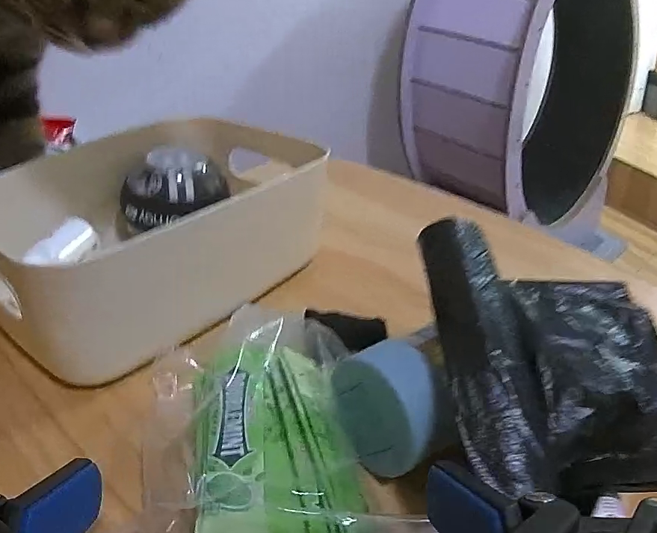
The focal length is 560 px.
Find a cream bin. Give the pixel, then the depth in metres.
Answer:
(128, 308), 0.223 metres

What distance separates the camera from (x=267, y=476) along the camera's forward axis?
0.596ft

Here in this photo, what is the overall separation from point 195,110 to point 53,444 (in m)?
0.851

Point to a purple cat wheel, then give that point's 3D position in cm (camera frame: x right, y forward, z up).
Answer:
[525, 69], at (36.6, 94.4, 36.7)

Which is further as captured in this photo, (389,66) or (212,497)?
(389,66)

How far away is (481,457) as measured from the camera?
0.158 meters

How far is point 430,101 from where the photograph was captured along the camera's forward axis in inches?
44.15

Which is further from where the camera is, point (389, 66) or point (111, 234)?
point (389, 66)

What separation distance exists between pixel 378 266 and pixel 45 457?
0.748 ft

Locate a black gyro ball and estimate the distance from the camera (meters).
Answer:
(173,196), 0.325 meters

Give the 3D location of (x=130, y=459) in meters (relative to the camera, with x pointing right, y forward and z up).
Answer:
(-0.080, 0.208, -0.078)

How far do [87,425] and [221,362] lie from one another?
66mm

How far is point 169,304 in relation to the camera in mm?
241

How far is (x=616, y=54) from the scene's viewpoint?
1393 mm

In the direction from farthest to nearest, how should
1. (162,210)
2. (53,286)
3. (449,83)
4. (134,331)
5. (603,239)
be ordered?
(603,239), (449,83), (162,210), (134,331), (53,286)

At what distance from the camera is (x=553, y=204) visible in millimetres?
1442

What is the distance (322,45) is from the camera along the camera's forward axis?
43.64 inches

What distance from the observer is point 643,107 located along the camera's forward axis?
2.782 meters

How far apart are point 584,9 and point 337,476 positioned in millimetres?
1612

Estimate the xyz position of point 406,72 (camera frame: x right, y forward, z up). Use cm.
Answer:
(17.1, 112.6, 41.0)

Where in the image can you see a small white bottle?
[65,241]
